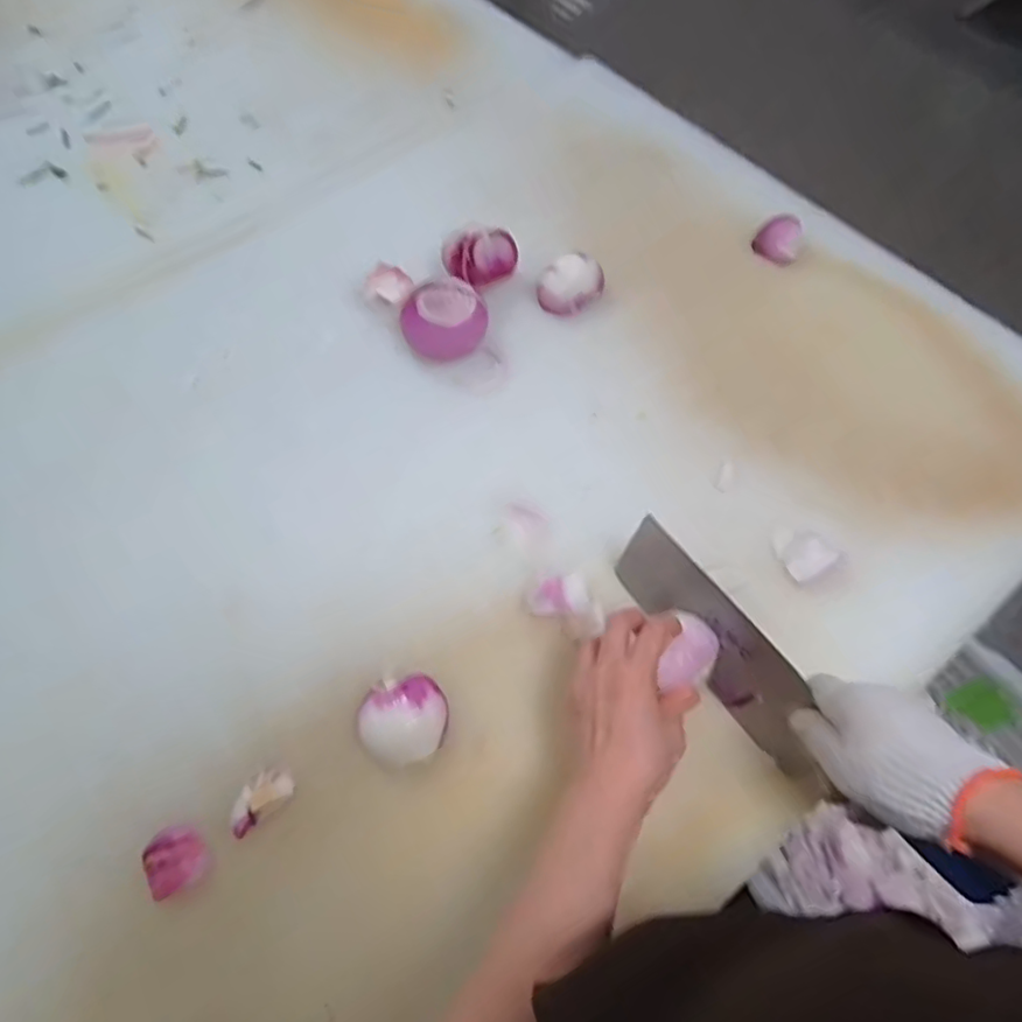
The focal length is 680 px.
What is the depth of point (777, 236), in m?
0.71
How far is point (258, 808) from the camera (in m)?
0.48
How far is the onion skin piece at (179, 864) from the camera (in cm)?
47.2
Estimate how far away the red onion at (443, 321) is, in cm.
66.5
